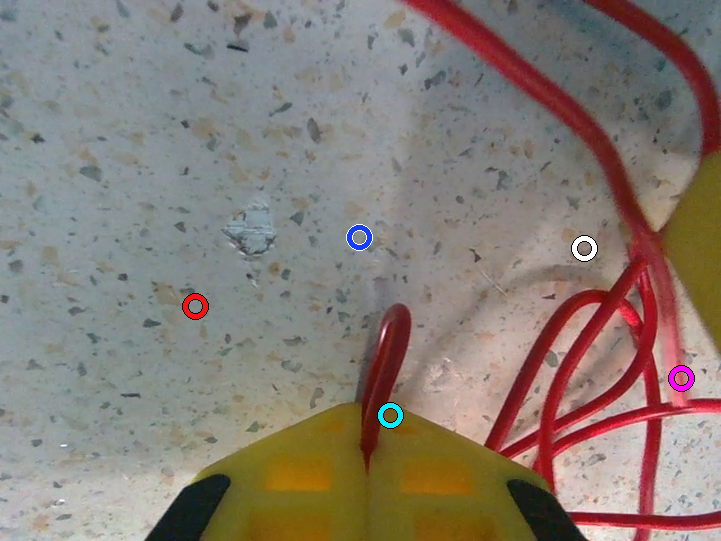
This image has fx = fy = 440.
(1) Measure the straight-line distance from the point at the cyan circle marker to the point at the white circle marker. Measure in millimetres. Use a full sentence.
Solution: The Euclidean distance from the point at the cyan circle marker to the point at the white circle marker measures 54 mm.
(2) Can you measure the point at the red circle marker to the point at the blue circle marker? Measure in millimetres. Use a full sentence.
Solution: A string stretched from the point at the red circle marker to the point at the blue circle marker would measure 32 mm.
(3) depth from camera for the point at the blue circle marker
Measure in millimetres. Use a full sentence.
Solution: The distance between the lens and the point at the blue circle marker is 81 mm.
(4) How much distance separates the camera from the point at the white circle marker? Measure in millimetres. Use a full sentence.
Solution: Looking through the camera, the point at the white circle marker is about 93 mm away.
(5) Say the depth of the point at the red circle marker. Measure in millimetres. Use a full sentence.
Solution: The distance between the lens and the point at the red circle marker is 78 mm.
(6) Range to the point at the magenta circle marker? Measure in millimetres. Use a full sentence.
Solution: The estimated depth of the point at the magenta circle marker from the camera is 113 mm.
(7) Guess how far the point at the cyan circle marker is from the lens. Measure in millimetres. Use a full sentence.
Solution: The camera sees the point at the cyan circle marker at a depth of 84 mm.
